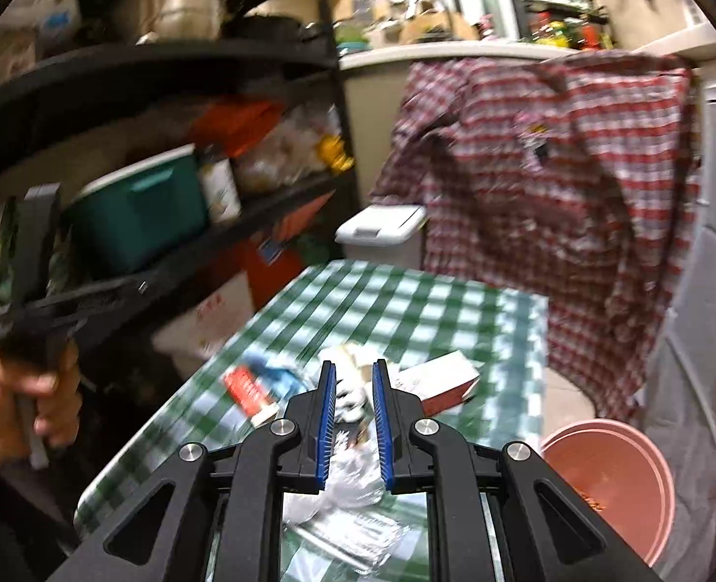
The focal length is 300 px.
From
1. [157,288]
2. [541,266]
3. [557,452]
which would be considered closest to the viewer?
[157,288]

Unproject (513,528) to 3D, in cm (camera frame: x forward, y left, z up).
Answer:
(4.1, -3.2, -4.8)

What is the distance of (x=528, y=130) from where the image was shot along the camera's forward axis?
534 mm

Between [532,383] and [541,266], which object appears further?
[541,266]

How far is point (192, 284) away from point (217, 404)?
0.28 metres

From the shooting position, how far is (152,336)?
0.45m

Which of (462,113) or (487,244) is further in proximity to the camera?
(487,244)

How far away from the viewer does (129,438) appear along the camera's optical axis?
45.6 centimetres

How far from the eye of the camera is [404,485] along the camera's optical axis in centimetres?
5.7

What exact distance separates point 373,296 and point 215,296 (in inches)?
12.44

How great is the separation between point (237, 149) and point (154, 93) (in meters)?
0.25

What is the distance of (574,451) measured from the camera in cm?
29.2

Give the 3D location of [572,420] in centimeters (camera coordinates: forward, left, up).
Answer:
(54.3, -52.2, -31.1)

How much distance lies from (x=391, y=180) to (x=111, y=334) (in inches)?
31.10

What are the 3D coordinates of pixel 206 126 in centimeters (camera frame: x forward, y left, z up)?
(49.3, 30.8, 34.0)

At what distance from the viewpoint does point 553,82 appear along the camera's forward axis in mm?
420

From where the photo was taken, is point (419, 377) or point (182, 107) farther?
point (182, 107)

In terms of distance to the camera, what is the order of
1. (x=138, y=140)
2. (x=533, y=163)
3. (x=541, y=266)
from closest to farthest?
(x=138, y=140) → (x=533, y=163) → (x=541, y=266)

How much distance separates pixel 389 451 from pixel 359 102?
0.94 m

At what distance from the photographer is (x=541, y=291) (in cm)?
68.9

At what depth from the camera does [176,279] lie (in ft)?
1.39

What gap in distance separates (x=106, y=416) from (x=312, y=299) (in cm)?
52.3

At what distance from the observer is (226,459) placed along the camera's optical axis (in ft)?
0.20
